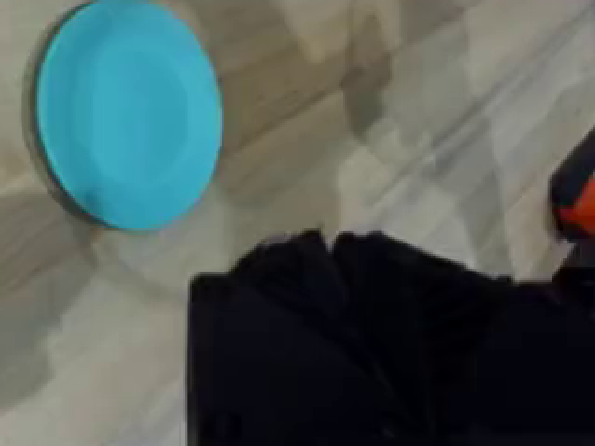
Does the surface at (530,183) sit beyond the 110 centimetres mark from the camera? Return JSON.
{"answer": false}
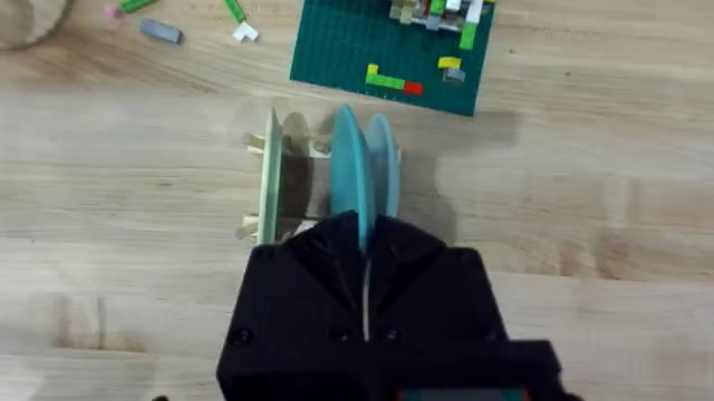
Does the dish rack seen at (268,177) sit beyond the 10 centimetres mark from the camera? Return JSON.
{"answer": true}
